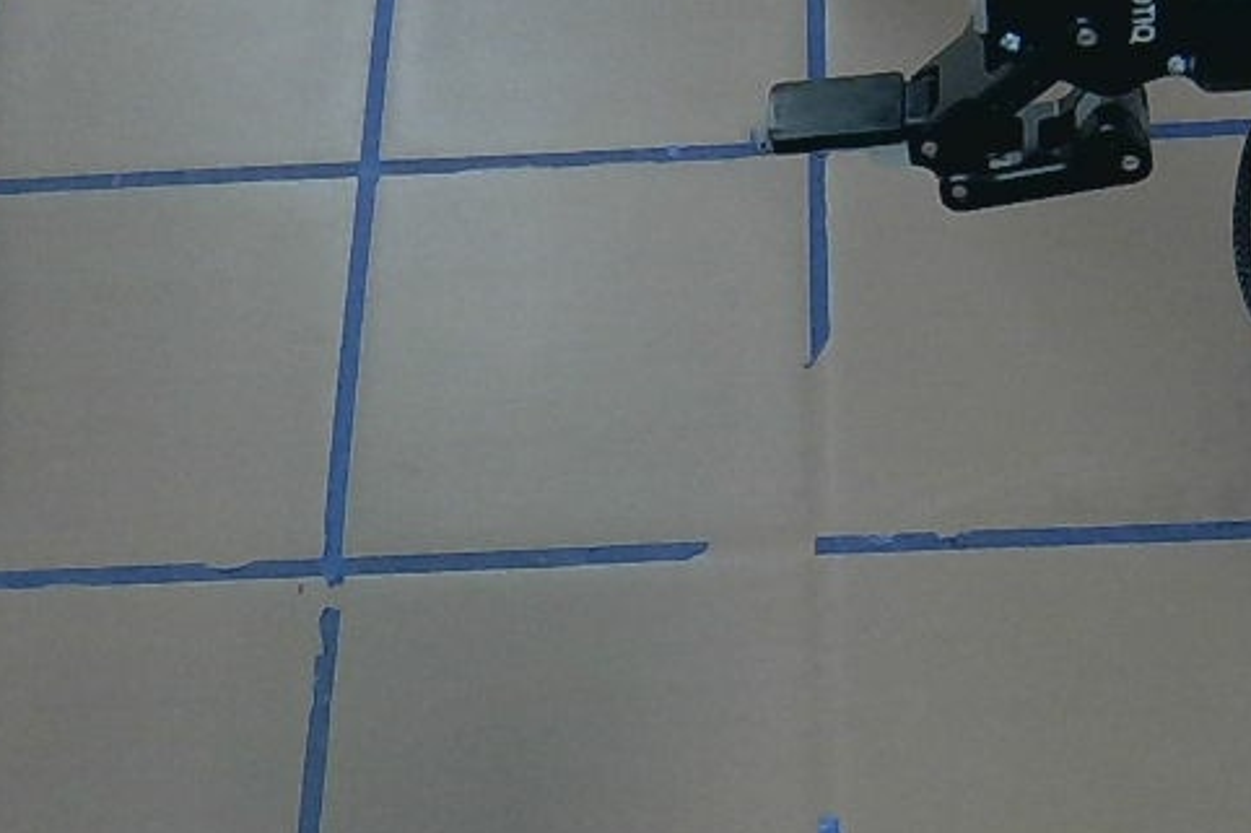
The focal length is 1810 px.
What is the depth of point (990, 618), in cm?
86.2
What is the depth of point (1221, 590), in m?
0.86
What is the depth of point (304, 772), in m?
0.85
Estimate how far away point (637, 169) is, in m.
0.99
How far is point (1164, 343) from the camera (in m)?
0.92
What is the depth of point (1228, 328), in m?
0.92
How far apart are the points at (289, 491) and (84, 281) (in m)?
0.18
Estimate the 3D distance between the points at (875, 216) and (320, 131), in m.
0.31
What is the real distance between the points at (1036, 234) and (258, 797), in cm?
48.3
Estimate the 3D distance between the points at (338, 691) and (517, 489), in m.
0.13
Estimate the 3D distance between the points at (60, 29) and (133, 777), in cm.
46.4
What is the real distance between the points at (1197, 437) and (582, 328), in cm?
31.9
